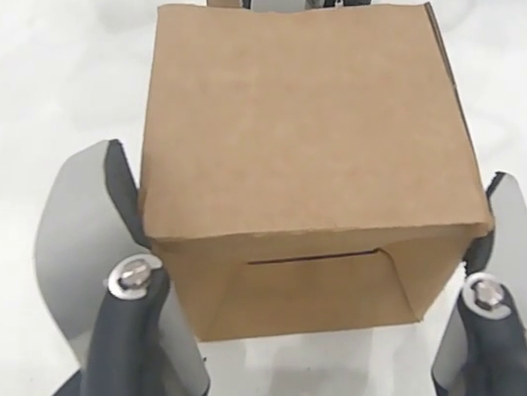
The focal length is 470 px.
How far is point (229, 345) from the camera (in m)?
0.162
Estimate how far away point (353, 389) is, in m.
0.157
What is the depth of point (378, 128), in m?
0.115
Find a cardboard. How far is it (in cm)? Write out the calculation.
Pixel: (311, 185)
Endpoints: (140, 173), (479, 173)
Apparent span = 479 − 140 = 339 px
Real span ≈ 7.5 cm
Distance = focal length × real span / apparent span = 470 × 7.5 / 339 = 10.4 cm
